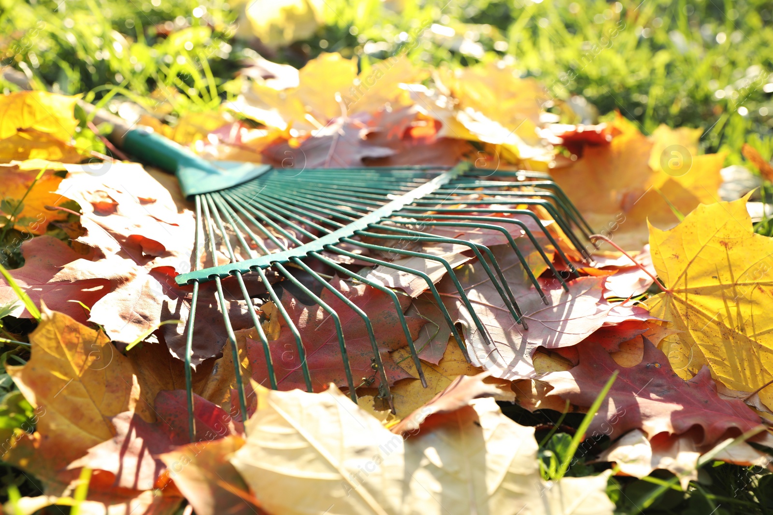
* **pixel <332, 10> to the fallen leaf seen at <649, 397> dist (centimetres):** 86
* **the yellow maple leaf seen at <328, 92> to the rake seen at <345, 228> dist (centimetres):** 28
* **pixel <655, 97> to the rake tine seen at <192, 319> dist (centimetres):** 75
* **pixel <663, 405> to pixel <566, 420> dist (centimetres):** 6
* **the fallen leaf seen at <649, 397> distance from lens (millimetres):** 450
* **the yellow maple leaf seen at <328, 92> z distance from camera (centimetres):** 79
